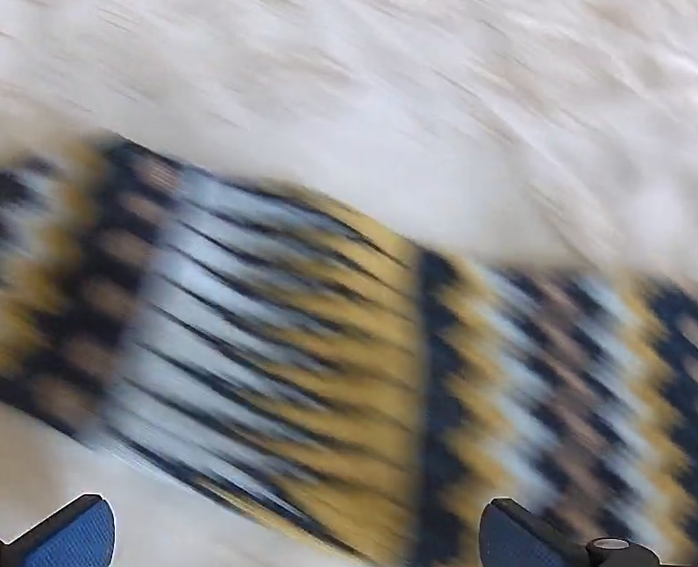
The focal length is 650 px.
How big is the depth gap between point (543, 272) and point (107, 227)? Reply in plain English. From the viewpoint, point (543, 272) is farther than point (107, 227) by approximately 49 millimeters.
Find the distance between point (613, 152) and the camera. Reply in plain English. Point (613, 152) has a depth from the camera of 328 millimeters.
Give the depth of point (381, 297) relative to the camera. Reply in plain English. From where the picture was taken, point (381, 297) is about 229 millimeters away.
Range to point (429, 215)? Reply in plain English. From where the picture was taken, point (429, 215) is about 263 millimeters away.
